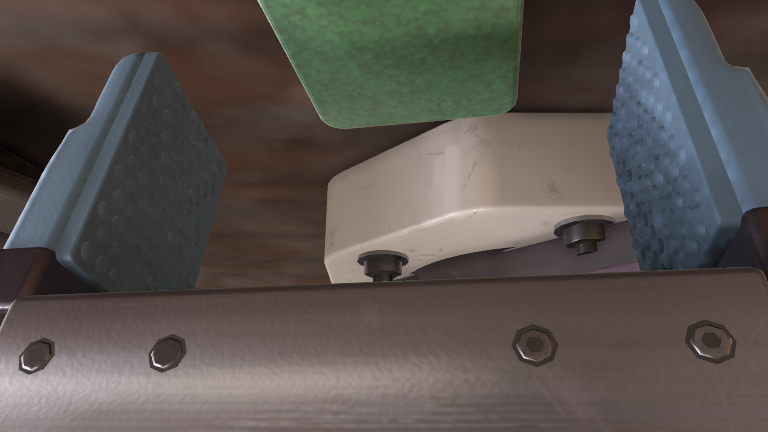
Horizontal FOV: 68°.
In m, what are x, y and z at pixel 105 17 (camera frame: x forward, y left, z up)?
(0.192, 0.094, 0.067)

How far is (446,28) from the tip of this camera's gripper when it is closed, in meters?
0.03

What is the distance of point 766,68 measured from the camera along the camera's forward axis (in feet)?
0.71

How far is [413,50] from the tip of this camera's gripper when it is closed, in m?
0.03

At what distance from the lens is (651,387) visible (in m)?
0.06

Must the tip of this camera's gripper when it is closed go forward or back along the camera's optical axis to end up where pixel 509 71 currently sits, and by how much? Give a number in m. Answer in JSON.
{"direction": "forward", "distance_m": 0.037}

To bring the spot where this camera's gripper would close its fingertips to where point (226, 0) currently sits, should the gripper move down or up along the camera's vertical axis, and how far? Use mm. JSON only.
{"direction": "up", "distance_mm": 42}

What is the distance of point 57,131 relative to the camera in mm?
263

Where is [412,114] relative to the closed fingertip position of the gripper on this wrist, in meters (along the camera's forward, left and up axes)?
(0.059, -0.007, 0.006)

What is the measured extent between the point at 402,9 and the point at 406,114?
0.05 meters

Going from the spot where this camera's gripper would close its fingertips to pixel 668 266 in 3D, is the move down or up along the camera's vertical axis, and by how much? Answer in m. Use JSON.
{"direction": "down", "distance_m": 0.035}

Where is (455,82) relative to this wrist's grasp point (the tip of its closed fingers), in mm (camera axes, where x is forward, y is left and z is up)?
(42, -19, 13)

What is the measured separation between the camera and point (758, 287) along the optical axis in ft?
0.20

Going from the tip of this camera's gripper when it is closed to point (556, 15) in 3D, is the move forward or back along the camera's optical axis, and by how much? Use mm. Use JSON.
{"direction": "forward", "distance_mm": 61}

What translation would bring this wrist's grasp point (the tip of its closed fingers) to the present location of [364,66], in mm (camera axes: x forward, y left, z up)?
(35, 8, 16)

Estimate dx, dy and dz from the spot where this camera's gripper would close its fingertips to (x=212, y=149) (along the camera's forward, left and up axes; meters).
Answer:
(0.014, 0.045, -0.010)

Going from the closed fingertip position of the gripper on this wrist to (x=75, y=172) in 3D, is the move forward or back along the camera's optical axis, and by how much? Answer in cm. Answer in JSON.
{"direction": "back", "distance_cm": 2.8}

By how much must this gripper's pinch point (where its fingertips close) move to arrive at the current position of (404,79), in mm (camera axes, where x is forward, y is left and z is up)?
(41, -3, 13)

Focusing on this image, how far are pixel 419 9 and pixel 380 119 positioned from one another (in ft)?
0.17

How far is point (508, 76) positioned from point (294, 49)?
2.45 inches
